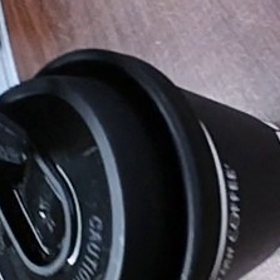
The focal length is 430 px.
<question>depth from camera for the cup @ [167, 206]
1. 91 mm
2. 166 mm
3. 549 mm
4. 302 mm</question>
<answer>1</answer>
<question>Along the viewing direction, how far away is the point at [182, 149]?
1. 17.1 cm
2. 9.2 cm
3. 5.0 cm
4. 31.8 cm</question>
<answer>2</answer>
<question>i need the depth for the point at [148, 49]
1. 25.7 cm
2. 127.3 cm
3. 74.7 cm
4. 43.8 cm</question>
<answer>1</answer>
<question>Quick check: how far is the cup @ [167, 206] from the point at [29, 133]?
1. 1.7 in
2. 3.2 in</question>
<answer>1</answer>
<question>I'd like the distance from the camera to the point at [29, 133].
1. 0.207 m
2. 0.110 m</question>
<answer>2</answer>
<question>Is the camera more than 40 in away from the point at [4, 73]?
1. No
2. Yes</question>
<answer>1</answer>
